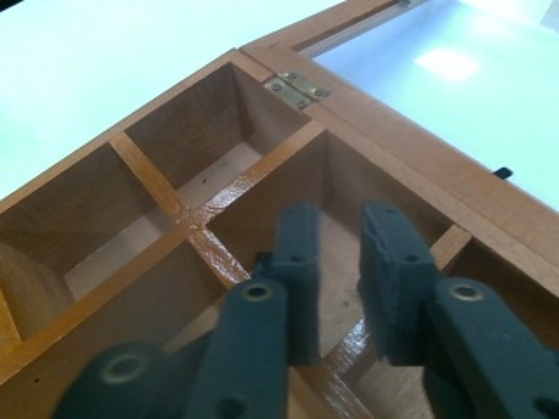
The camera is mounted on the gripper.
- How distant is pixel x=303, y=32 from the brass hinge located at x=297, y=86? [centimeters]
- Approx. 4.5 cm.
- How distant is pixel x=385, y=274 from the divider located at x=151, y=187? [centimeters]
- Approx. 9.6 cm.
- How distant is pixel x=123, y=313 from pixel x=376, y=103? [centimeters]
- Approx. 11.9 cm.
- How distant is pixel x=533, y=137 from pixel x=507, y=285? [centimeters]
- Approx. 11.0 cm.
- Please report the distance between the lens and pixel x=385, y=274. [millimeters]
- Approx. 75 mm.
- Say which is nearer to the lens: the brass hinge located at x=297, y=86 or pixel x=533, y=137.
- The brass hinge located at x=297, y=86.
